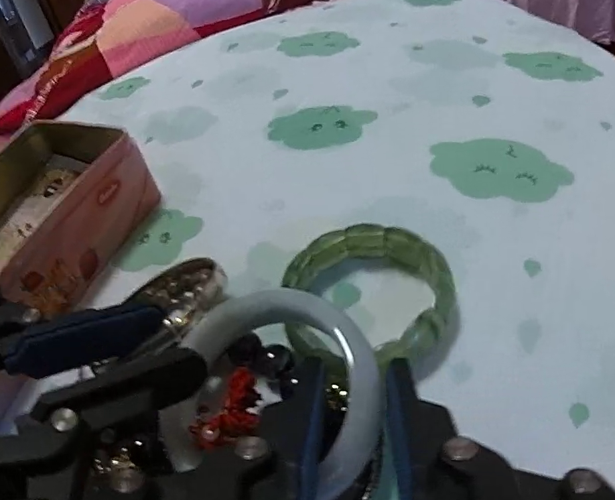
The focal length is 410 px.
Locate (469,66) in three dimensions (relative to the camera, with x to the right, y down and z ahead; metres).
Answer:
(0.105, -0.125, 0.241)

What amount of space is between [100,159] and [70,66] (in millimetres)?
812

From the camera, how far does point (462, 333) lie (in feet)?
0.45

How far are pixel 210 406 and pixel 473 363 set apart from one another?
0.301 ft

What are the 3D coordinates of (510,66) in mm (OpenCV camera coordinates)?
(133, -126, 232)

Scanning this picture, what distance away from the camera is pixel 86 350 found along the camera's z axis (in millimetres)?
118

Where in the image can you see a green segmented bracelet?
[431, 273]

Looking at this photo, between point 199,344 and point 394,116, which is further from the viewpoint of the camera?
point 394,116

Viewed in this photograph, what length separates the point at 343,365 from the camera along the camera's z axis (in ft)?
0.41

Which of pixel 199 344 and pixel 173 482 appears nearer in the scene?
pixel 173 482

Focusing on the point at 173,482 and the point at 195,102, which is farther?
the point at 195,102

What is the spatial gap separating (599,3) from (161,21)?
129.2 cm

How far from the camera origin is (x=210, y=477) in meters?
0.07

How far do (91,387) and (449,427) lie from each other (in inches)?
3.59

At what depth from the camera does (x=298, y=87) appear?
269 mm

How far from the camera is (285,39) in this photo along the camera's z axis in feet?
1.07

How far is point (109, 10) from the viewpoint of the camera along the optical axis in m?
0.92

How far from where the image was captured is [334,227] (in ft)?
0.60
